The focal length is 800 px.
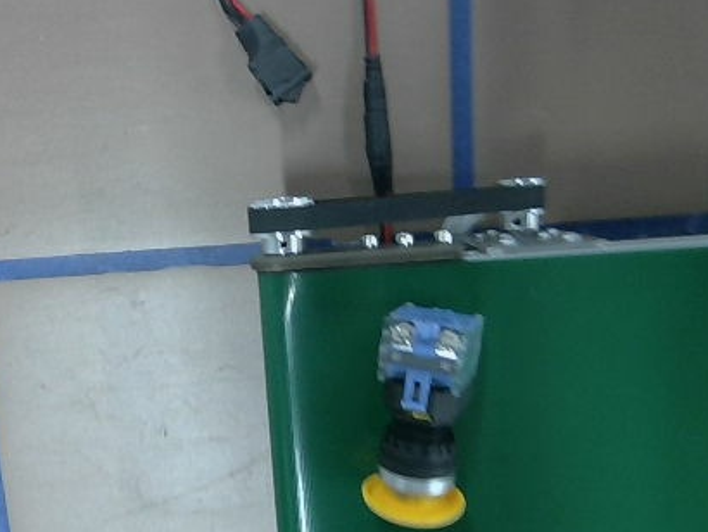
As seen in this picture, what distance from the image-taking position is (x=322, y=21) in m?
0.362

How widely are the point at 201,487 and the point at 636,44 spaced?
291mm

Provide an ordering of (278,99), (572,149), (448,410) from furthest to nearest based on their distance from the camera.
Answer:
(572,149) → (278,99) → (448,410)

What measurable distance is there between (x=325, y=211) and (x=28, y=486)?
0.705 feet

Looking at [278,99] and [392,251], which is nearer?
[392,251]

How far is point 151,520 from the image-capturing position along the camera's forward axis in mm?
391

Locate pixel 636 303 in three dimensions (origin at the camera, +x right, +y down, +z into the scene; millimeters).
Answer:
(108, 15, 317)

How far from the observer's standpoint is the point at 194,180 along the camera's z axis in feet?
1.210

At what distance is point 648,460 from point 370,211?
0.492ft

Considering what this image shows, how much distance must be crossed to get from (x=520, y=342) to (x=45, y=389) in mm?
226

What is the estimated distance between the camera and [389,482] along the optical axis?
1.012ft

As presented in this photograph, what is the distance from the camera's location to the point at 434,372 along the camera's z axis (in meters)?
0.299

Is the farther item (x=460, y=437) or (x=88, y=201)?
(x=88, y=201)

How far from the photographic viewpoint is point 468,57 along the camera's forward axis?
1.211 feet

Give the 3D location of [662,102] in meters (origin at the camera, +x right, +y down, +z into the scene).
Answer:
(0.139, -0.073, 0.379)

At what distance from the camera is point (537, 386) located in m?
0.320

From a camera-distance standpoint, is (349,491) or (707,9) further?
(707,9)

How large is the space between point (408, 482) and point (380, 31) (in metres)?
0.196

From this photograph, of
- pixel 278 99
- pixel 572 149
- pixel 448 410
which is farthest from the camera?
pixel 572 149

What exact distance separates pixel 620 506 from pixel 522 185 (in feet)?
0.448

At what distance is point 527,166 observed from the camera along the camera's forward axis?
0.378 metres

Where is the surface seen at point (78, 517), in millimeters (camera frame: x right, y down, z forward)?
(-139, 127, 388)

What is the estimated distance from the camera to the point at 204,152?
367 millimetres
